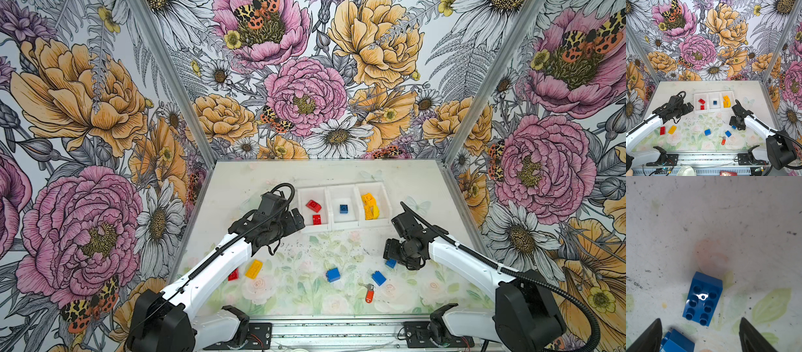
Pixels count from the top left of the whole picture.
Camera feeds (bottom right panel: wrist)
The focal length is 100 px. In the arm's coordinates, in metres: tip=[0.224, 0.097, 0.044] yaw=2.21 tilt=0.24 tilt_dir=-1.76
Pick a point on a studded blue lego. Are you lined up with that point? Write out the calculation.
Studded blue lego: pixel (702, 299)
Where the gripper would land: (703, 310)
Error right in the picture ≈ -0.001 m
Error up in the picture ≈ 0.013 m
Picture right, in the arm's axes = (cos(yaw), sin(yaw)) = (cos(2.21), sin(2.21)) = (-0.597, 0.803)
Picture up, in the arm's axes = (-sin(yaw), cos(yaw)) = (-0.803, -0.597)
Move = error right × picture right + error up × picture up = -0.001 × (-0.597, 0.803) + 0.013 × (-0.803, -0.597) = (-0.010, -0.009) m
Target = tip + move = (0.224, 0.097) + (-0.010, -0.009) = (0.214, 0.088) m
Distance to move = √((-0.010)² + (-0.009)²) = 0.013 m
Lined up (within 0.02 m)? 0.013 < 0.02, so yes
